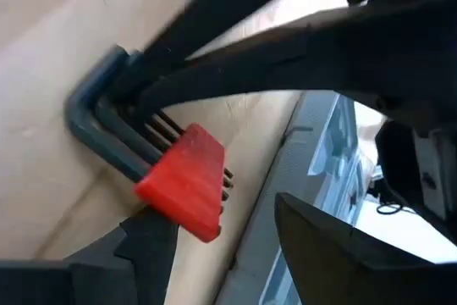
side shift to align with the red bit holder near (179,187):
Left: 1.7 cm.
